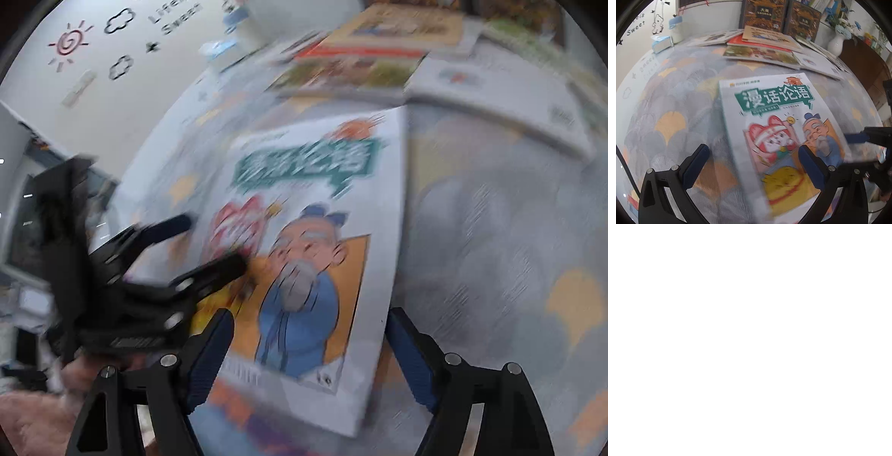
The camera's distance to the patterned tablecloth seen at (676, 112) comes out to 0.12 m.
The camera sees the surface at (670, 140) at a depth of 0.10 m.
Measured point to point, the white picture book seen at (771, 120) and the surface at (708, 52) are 0.24 m apart.
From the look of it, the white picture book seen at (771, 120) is 0.14 m from the camera.
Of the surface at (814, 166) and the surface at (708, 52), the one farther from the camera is the surface at (708, 52).
